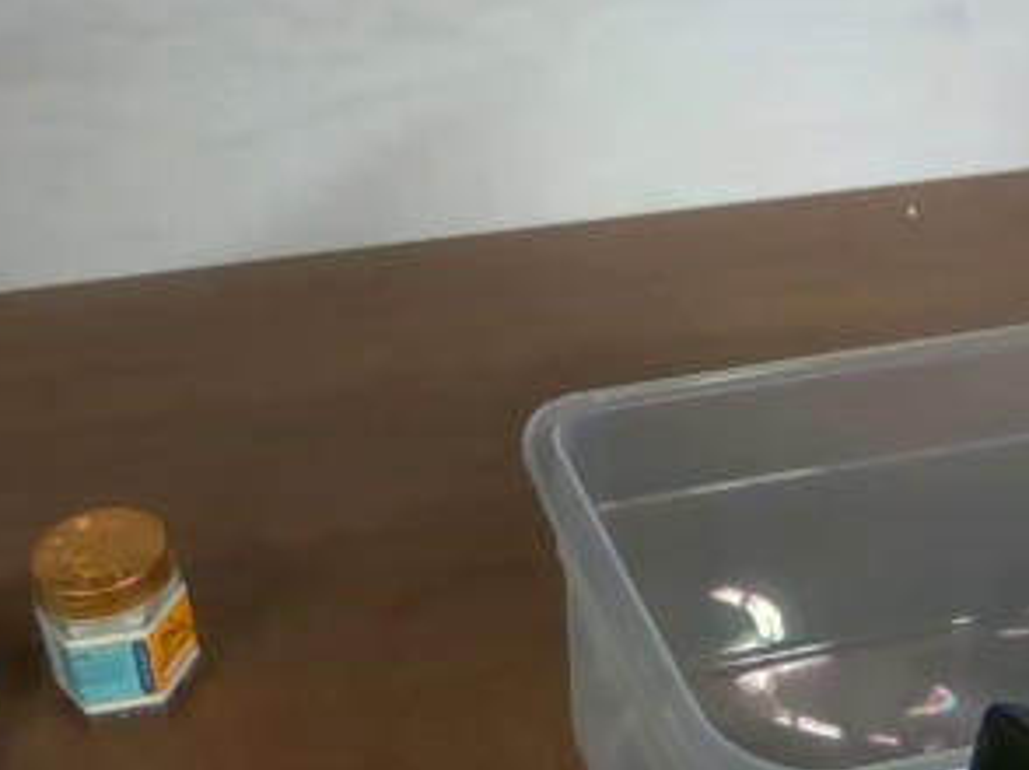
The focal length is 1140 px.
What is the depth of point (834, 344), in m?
0.507
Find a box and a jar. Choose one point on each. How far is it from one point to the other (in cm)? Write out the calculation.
Box: pixel (890, 537), depth ≈ 32.2 cm
Jar: pixel (113, 610), depth ≈ 31.8 cm
Offset across the image ≈ 22.0 cm
Depth offset = 32.2 - 31.8 = 0.4 cm
Total distance = √(offset across the image² + depth offset²) = √(22.0² + 0.4²) = 22.0 cm
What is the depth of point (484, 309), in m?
0.557
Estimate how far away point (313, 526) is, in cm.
41.2
